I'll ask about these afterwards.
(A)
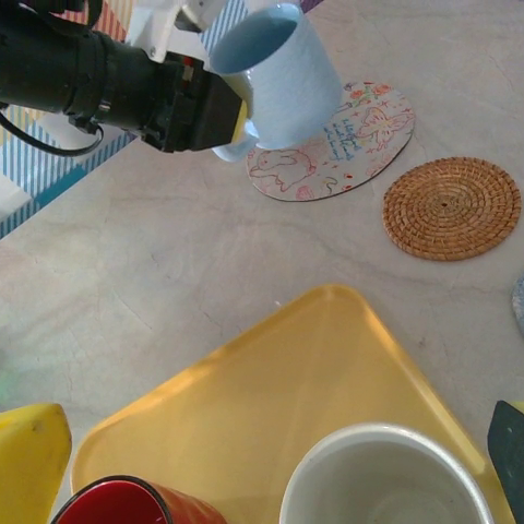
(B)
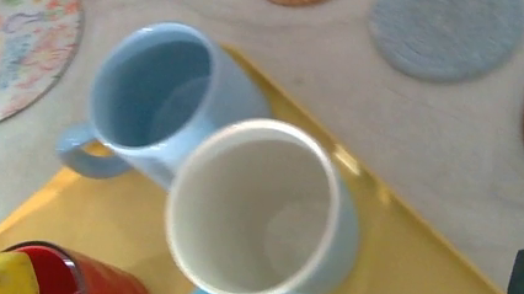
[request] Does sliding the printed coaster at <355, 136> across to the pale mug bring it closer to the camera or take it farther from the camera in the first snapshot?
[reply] Closer
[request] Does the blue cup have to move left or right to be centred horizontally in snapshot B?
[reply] Right
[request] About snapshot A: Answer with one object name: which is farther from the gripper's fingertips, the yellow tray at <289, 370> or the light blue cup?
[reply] The light blue cup
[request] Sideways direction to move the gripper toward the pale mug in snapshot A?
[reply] Right
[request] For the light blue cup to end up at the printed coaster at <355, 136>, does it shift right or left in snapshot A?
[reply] Right
